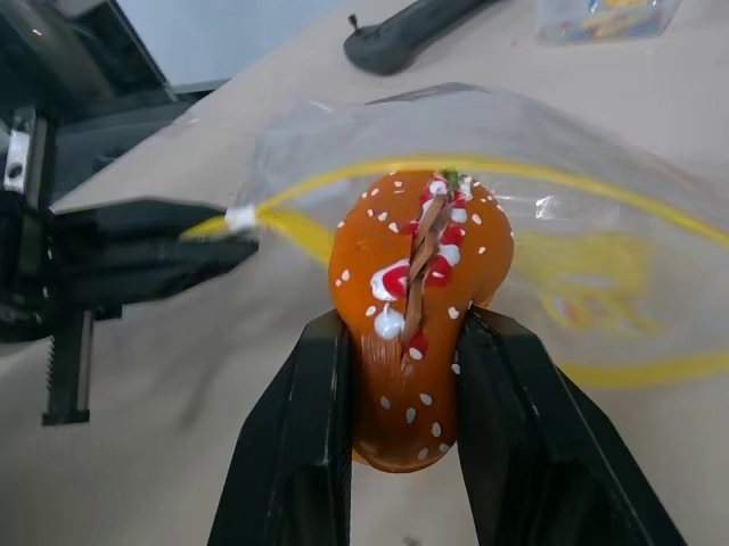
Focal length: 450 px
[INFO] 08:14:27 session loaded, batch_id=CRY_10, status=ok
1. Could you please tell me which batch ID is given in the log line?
CRY_10
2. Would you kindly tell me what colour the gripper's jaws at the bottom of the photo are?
The gripper's jaws are black.
3. I want to know how far the orange snack near column 415, row 307 is from the camera. Use meters. Just the number.
0.074
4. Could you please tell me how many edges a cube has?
Twelve edges
5. depth of the spot at pixel column 375, row 297
Use meters. Just the number.
0.076
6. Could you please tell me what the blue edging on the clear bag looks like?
The edging on the clear bag is actually yellow rather than blue, and it curves around the bag's opening.
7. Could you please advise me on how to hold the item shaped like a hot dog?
Please grip it gently by its sides so that it isn't squashed or dropped.
